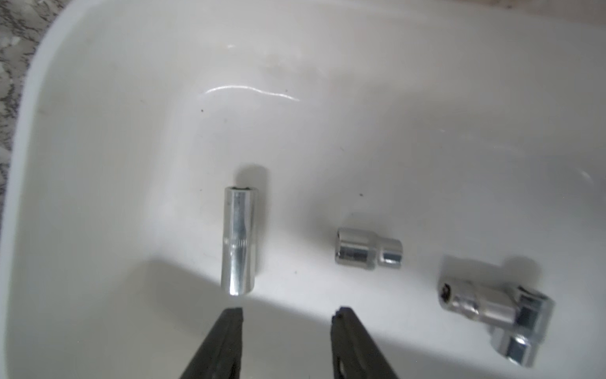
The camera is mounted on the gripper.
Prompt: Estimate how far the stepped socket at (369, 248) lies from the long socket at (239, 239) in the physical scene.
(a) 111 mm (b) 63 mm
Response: (b) 63 mm

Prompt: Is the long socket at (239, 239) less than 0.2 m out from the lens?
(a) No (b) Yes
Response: (b) Yes

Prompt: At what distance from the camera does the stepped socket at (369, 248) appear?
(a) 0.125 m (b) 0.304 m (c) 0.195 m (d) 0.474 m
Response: (a) 0.125 m

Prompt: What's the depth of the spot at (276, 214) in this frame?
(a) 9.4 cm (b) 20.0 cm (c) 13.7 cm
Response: (c) 13.7 cm

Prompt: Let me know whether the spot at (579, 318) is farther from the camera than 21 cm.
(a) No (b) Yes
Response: (a) No

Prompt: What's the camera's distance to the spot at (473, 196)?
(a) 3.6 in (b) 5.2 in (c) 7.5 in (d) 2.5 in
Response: (b) 5.2 in

